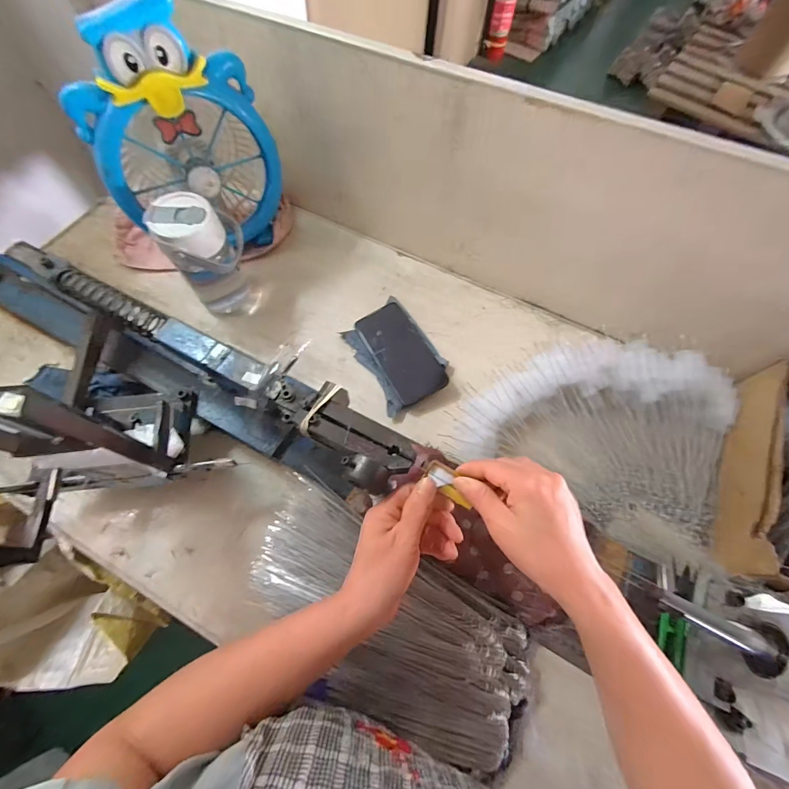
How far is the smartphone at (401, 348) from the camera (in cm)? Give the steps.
Edges: (377, 309), (431, 396)
Actual size across the line of sight ≈ 15.1 cm
Size in pixels = √((431 − 377)² + (396 − 309)²) = 102 px
Focal length ≈ 370 px
Depth = focal length × actual size / size in pixels = 370 × 15.1 / 102 = 54.8 cm
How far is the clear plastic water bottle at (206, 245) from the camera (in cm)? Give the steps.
Edges: (165, 194), (254, 309)
Actual size across the line of sight ≈ 20.4 cm
Size in pixels = √((254 − 165)² + (309 − 194)²) = 145 px
Depth = focal length × actual size / size in pixels = 370 × 20.4 / 145 = 52.1 cm
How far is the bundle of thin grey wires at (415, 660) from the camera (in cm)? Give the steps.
Edges: (250, 569), (510, 738)
Actual size across the line of sight ≈ 33.3 cm
Size in pixels = √((510 − 250)² + (738 − 569)²) = 310 px
Depth = focal length × actual size / size in pixels = 370 × 33.3 / 310 = 39.7 cm
